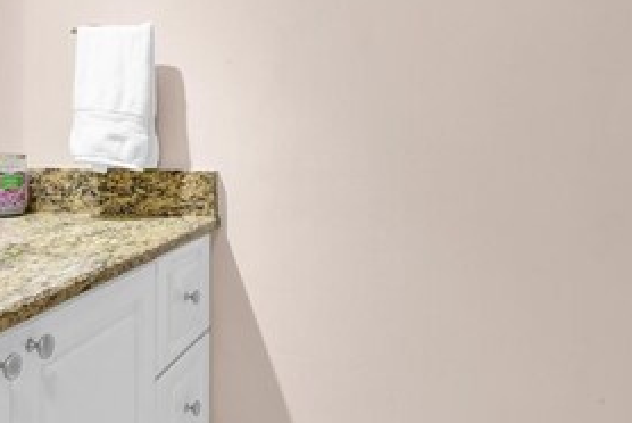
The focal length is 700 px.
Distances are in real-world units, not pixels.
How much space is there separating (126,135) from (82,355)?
0.64m

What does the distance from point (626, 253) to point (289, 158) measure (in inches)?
30.6

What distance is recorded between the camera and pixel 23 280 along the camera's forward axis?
1.00m

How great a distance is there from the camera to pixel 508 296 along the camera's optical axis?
5.27ft

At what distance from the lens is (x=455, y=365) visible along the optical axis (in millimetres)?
1647

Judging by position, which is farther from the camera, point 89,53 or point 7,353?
point 89,53

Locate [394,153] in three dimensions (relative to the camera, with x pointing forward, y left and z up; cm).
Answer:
(160, -18, 14)

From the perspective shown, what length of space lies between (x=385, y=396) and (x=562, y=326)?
435 mm

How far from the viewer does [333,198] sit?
1643 mm

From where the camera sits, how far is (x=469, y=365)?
5.39 feet

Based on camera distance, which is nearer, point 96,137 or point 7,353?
point 7,353

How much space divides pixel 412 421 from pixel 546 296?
42 centimetres

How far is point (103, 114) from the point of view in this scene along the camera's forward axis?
1.60 metres

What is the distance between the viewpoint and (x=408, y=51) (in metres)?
1.57

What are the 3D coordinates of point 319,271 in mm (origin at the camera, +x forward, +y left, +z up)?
(1674, -8, -136)

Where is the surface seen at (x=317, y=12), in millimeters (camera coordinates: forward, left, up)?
(1590, -3, 468)

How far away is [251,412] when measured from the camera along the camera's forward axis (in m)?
1.75

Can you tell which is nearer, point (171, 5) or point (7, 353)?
point (7, 353)

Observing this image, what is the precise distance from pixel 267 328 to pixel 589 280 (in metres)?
0.75

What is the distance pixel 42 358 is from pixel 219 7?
0.96 meters

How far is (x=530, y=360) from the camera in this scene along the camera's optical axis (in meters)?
1.61
